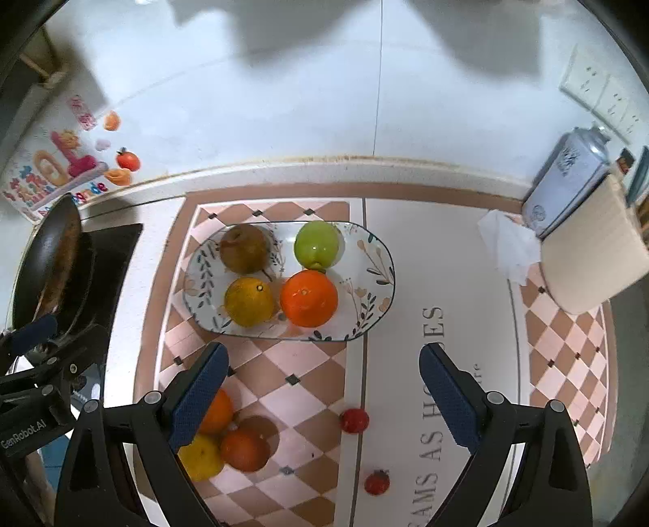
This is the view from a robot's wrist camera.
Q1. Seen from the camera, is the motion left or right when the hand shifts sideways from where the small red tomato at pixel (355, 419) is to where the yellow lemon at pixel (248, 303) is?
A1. left

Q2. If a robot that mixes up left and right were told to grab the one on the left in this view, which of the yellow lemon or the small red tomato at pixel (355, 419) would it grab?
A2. the small red tomato

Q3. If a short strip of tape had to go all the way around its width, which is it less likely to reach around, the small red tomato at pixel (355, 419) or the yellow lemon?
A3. the yellow lemon

